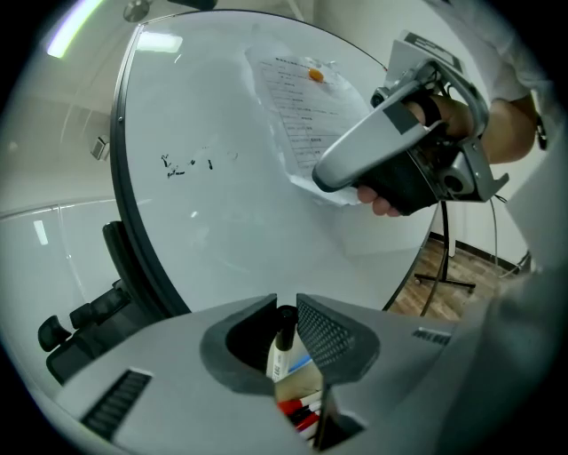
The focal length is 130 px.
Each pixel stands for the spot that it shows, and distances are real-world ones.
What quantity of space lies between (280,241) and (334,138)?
0.15m

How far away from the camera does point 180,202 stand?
0.313ft

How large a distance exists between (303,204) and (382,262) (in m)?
0.18

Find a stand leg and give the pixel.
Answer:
(444,266)

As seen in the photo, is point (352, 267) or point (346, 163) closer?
point (346, 163)

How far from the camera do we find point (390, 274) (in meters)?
0.21

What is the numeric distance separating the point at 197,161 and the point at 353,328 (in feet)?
0.53

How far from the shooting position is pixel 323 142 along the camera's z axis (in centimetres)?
14.9

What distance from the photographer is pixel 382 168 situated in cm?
8.0

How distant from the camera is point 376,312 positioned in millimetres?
63

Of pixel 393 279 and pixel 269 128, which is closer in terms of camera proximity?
pixel 269 128

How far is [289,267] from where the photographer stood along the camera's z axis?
13.2cm

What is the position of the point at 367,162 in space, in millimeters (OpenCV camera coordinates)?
(50, -40, 69)

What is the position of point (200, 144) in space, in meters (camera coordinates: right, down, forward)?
(-0.077, -0.076, 0.099)

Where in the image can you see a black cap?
(282, 342)

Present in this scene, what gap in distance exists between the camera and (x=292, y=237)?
13.3cm

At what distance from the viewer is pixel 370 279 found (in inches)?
7.28
